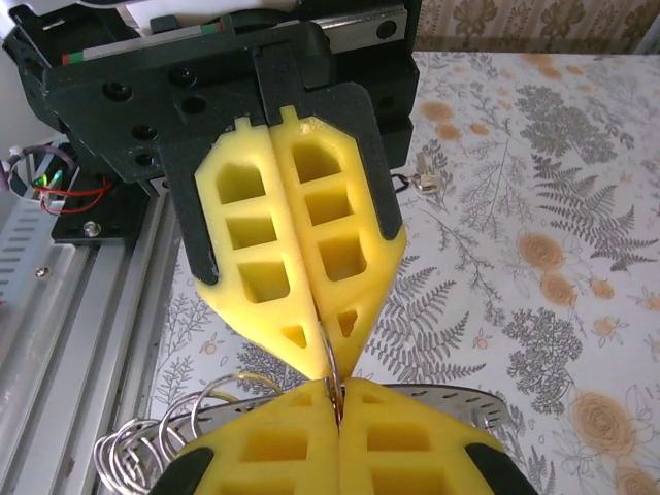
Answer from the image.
(1) Tell me the distance between pixel (81,382) and pixel (581,254). Give it in centimetres. Tell me briefly.
Solution: The 3D distance between pixel (81,382) and pixel (581,254) comes to 41.8 centimetres.
(2) depth of pixel (368,428)
Give it in centimetres. Tell me briefly.
Solution: The range from the camera to pixel (368,428) is 7.0 centimetres.
(3) How far does pixel (581,254) lie from the point of view of this shot in centimetres? Tell me briefly.
Solution: Measured from the camera, pixel (581,254) is 36.2 centimetres away.
(4) how far between pixel (348,447) and pixel (240,123)
Give it in centimetres. Tell me briefly.
Solution: Pixel (348,447) and pixel (240,123) sit about 7.3 centimetres from each other.
(5) Depth of pixel (348,447) from the viewer in centimetres? Tell me briefly.
Solution: The depth of pixel (348,447) is 6.3 centimetres.
(6) Quick one: pixel (240,123) or pixel (81,382), which is farther out from the camera? Answer in a sentence.
Solution: In terms of distance to the camera, between pixel (81,382) and pixel (240,123) the larger belongs to pixel (81,382).
(7) What is the Euclidean distance between pixel (238,109) and pixel (368,428) in centimetres? Answer in a sentence.
Solution: Pixel (368,428) lies at a distance from pixel (238,109) of about 7.7 centimetres.
(8) Camera-to-pixel (238,109) range in centimetres? Tell me briefly.
Solution: From the lens, pixel (238,109) is about 9.8 centimetres away.
